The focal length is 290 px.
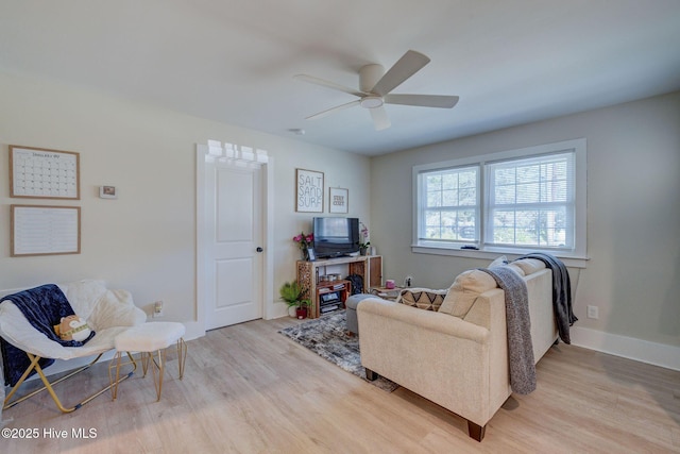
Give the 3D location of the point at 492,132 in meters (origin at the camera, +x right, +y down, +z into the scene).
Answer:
(1.92, -1.19, 3.67)

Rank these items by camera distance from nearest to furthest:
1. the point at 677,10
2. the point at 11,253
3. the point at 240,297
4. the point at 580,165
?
the point at 677,10 < the point at 11,253 < the point at 580,165 < the point at 240,297

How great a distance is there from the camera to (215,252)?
3443mm

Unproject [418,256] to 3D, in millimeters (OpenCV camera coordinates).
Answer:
(1193, 454, 4457)

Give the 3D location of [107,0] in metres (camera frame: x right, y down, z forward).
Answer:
(-1.22, -1.19, 1.53)

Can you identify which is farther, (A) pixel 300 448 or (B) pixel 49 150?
(B) pixel 49 150

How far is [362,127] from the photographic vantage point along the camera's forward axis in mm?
3498

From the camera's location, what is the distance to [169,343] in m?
2.07

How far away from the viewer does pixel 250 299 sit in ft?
12.4

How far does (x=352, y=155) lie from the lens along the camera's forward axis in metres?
4.89

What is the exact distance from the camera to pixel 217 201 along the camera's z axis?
3.45 meters

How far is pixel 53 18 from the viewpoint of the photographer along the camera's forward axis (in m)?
1.66

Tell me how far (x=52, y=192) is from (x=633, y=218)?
519 centimetres

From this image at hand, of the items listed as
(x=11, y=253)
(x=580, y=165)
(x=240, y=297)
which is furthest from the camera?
(x=240, y=297)

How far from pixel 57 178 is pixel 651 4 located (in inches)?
165

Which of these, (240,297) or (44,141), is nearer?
(44,141)

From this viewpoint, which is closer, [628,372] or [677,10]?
[677,10]

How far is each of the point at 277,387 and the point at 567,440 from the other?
6.16 ft

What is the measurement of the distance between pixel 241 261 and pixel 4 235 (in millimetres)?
2003

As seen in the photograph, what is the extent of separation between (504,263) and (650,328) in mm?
1428

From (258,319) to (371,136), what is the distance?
2838mm

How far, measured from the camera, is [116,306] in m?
2.43

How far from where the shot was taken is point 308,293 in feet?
12.8
